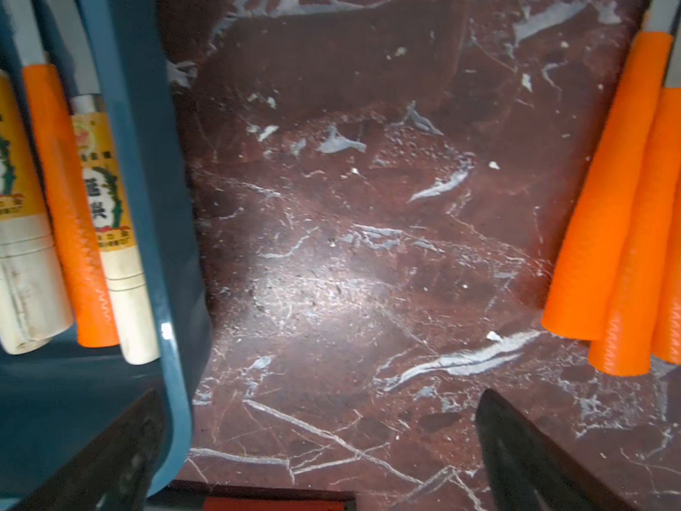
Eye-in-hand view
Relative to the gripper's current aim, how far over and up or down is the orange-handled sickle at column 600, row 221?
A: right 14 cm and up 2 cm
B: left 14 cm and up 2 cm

A

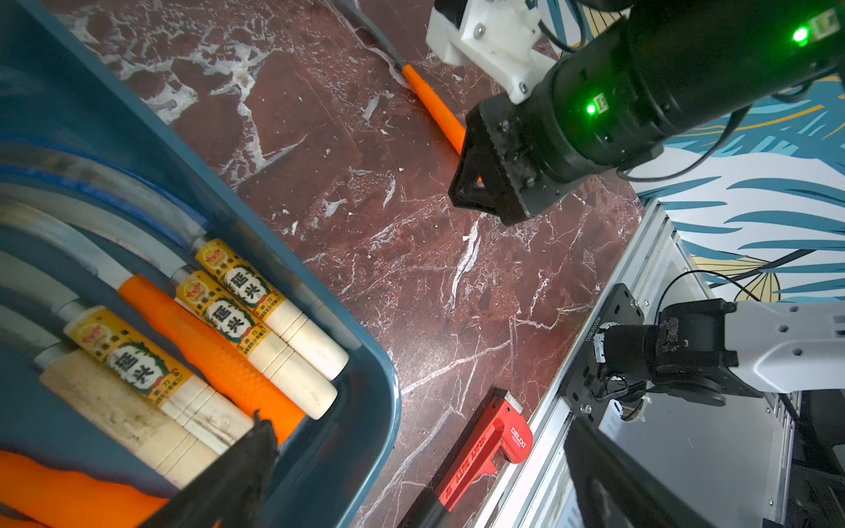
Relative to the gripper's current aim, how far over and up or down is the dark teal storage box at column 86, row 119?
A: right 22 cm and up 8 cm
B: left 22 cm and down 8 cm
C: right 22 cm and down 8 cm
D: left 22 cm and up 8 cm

D

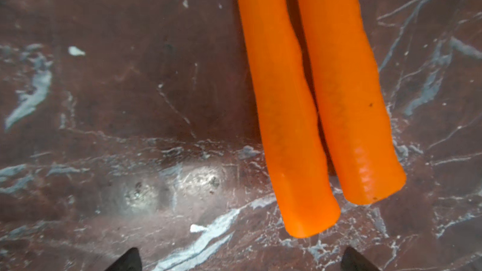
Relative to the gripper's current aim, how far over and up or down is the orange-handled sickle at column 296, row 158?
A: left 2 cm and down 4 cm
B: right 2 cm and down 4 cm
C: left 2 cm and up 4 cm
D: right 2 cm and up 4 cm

D

